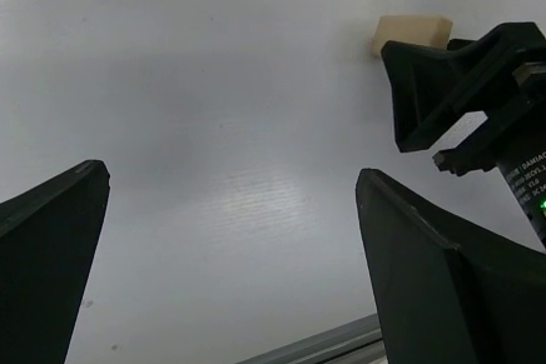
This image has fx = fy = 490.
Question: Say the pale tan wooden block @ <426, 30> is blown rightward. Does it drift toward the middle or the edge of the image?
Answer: The edge

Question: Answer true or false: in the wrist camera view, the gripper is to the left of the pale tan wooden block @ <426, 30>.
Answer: True

